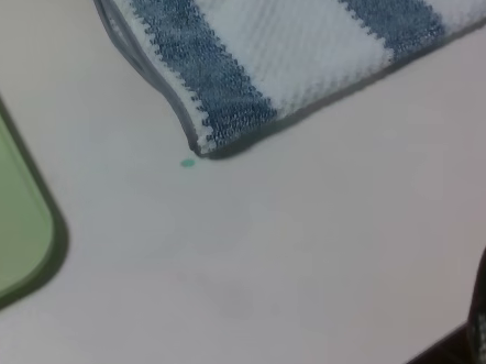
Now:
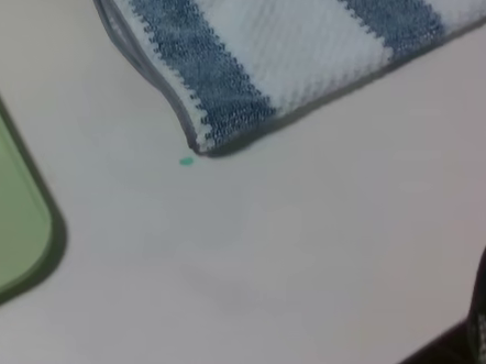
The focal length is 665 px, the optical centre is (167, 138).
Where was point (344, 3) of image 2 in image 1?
[345, 4]
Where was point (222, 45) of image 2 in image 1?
[223, 47]
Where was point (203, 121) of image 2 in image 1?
[205, 123]
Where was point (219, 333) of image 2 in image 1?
[221, 335]
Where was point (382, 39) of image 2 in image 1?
[382, 40]
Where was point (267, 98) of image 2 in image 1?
[268, 100]
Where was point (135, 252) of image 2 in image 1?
[137, 254]
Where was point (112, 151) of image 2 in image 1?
[114, 153]
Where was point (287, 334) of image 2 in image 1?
[289, 336]
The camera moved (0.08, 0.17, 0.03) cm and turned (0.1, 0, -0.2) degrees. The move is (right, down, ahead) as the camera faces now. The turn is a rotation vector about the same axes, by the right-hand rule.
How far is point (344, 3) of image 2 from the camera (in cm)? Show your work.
In image 1: (345, 4)
Lens distortion: small
Corrected for the turn = (345, 4) rotated by (-0.1, 0, 0.2) degrees = (345, 6)
Disparity in y = 6 - 3 = 3 px, too small to triangulate
Depth by eye ≈ 46.5 cm
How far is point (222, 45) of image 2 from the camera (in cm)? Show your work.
In image 1: (223, 47)
Lens distortion: small
Corrected for the turn = (223, 47) rotated by (-0.1, 0, 0.2) degrees = (223, 48)
Disparity in y = 48 - 45 = 3 px, too small to triangulate
Depth by eye ≈ 44.6 cm
